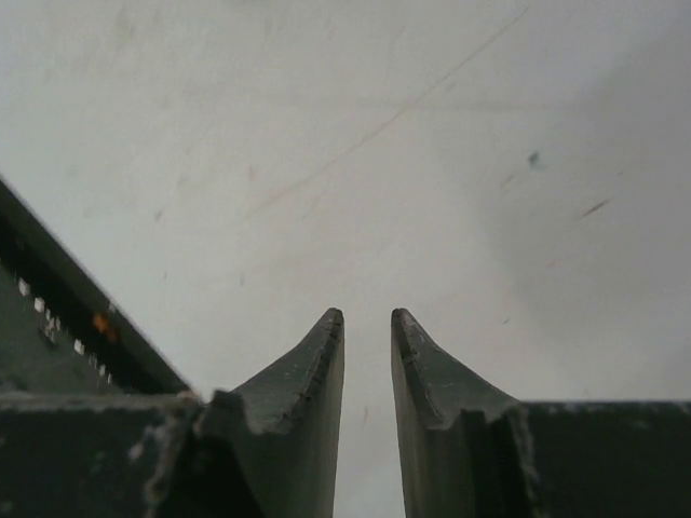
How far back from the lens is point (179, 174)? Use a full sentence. From where the picture was taken, point (179, 174) is about 26.2 centimetres away.
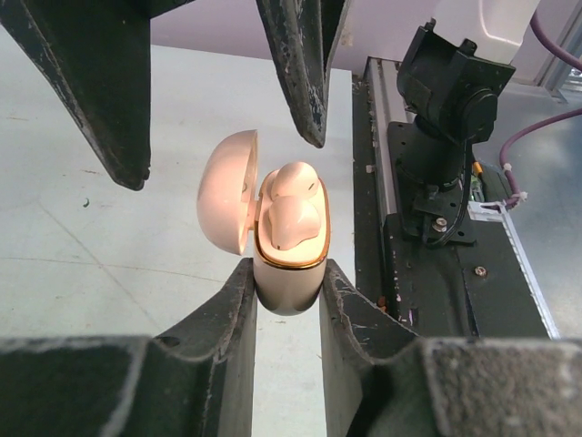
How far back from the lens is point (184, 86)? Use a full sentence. From where the picture was taken, point (184, 86) is about 53.9 centimetres away.
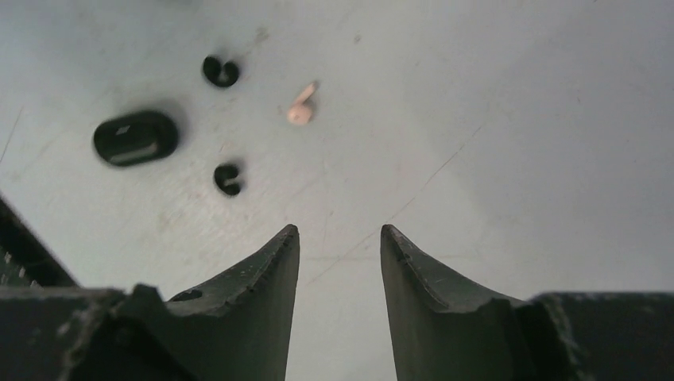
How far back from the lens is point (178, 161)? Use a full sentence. From where the picture was taken, point (178, 161) is about 27.6 centimetres away.
